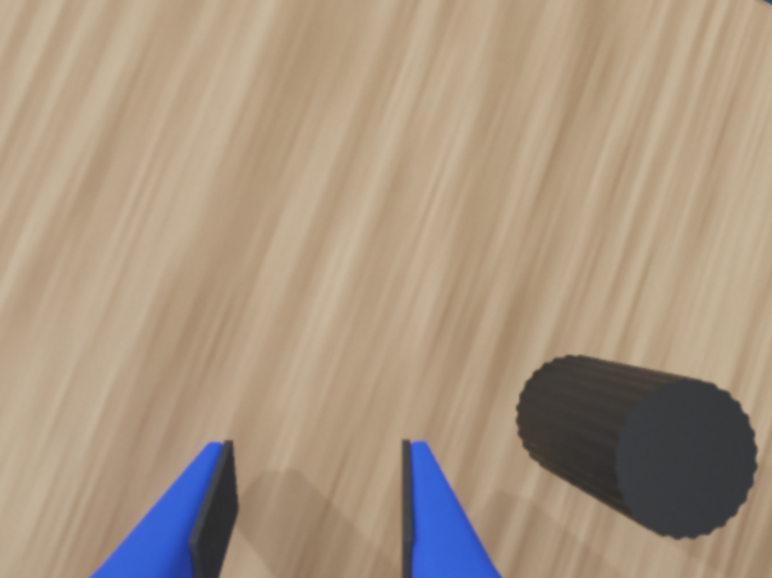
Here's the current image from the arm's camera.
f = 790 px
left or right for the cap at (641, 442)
right

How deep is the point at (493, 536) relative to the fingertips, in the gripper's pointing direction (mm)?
about 6mm

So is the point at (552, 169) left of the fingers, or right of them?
right

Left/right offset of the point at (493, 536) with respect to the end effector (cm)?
right by 2.4cm

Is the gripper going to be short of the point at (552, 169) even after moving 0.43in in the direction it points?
yes

